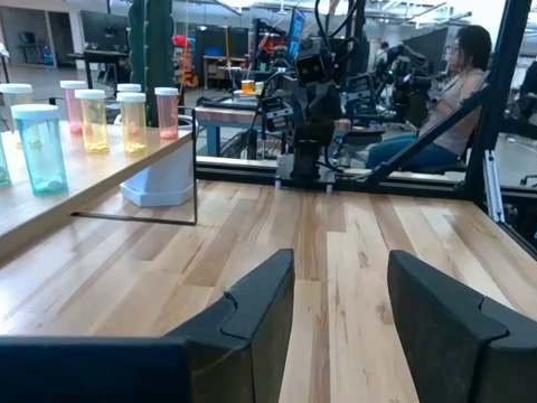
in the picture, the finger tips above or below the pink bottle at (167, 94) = Below
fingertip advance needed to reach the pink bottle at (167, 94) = 360 millimeters
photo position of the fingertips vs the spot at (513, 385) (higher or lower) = Higher
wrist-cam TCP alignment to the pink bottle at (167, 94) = Left: 190 millimeters, then up: 31 millimeters
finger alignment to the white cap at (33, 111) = Left: 202 millimeters, then up: 32 millimeters
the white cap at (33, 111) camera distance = 244 millimeters
